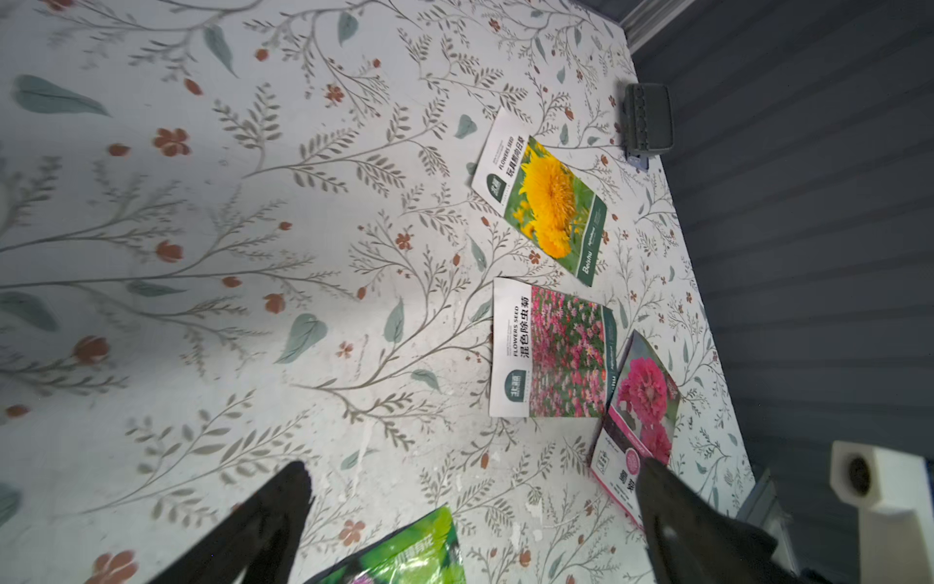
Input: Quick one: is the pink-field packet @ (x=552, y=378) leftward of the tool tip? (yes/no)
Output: no
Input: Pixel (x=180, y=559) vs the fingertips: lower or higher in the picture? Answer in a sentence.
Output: Pixel (x=180, y=559) is lower in the picture.
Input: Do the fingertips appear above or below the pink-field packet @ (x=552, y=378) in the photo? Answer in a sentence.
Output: The fingertips appear below the pink-field packet @ (x=552, y=378) in the photo.
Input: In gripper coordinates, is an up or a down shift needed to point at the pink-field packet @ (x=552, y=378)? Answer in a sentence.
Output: Shift down.
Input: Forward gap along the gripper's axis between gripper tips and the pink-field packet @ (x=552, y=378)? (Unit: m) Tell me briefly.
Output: Approximately 0.178 m.
